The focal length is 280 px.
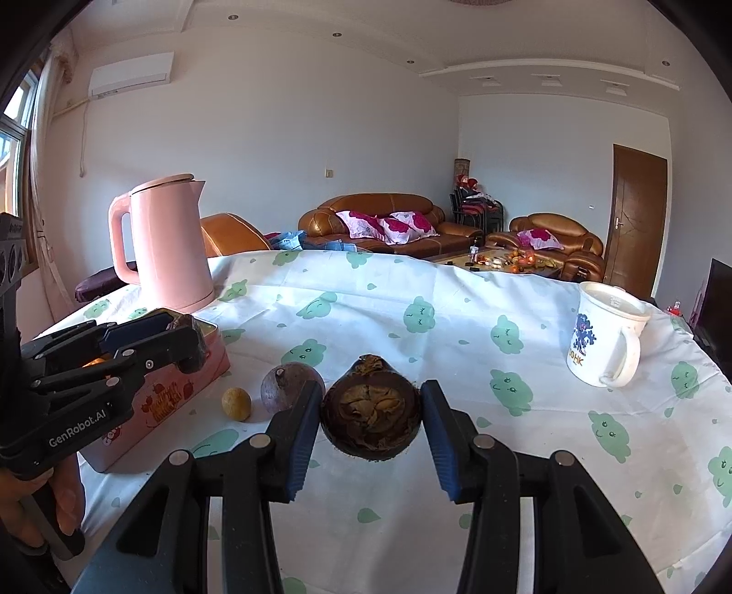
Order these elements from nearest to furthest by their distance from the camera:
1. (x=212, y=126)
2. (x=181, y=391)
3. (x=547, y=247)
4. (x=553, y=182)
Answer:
(x=181, y=391) → (x=212, y=126) → (x=547, y=247) → (x=553, y=182)

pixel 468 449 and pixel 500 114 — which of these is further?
pixel 500 114

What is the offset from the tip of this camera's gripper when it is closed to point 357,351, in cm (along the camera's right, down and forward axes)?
(-1.4, 0.4, 18.0)

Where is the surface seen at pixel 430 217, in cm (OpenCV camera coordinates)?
(77.8, -124.7, 338.6)

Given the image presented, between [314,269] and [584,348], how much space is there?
1.321 feet

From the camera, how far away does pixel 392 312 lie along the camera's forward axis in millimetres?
390

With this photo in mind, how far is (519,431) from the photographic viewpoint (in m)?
0.19

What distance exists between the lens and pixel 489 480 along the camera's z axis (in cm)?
5.6

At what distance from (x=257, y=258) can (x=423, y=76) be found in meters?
4.32

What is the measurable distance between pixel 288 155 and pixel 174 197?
8.314ft

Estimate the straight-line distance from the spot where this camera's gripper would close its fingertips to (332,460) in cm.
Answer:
8.8

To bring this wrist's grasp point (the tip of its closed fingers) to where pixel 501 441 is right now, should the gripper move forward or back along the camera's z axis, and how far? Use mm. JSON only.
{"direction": "forward", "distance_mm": 58}

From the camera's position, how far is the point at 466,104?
3522mm

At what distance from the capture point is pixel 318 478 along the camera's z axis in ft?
0.54

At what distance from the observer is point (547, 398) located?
22.6 cm

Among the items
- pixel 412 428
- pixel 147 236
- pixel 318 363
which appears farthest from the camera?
pixel 147 236

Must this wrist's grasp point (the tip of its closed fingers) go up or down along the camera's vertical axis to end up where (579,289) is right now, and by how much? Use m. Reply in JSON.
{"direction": "up", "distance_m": 0.065}

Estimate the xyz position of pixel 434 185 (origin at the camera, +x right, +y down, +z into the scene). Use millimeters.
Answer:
(993, -1958, 3865)

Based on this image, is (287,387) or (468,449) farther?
(287,387)

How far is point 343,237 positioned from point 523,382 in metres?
2.28

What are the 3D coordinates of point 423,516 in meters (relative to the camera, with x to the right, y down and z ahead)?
(0.033, 0.124, 0.137)

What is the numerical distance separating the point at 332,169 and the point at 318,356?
2960 millimetres

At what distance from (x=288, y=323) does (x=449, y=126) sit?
15.582 feet

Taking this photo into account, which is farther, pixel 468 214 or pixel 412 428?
pixel 468 214

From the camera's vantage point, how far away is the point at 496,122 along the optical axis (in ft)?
10.87

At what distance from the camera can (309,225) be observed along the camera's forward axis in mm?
2556

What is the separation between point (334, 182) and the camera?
110.92 inches
